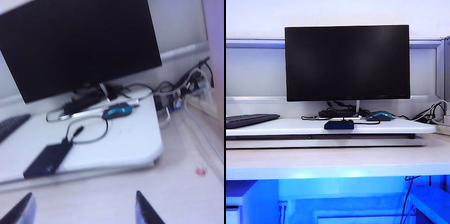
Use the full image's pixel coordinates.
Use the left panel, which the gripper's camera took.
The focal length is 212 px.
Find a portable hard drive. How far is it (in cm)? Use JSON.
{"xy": [48, 160], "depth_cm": 50.6}
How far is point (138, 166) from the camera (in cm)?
46.8
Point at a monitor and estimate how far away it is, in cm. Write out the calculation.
Pixel: (75, 46)
Opposite edges: (4, 59), (151, 18)
Apparent size = sqrt((151 - 4)^2 + (59 - 18)^2) = 153 px
Actual size: about 53.7 cm
Distance = focal length * actual size / apparent size = 212 * 53.7 / 153 = 74.4 cm
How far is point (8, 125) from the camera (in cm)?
85.3
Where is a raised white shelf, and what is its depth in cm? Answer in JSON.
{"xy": [141, 139], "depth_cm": 48.2}
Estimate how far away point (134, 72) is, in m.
0.724
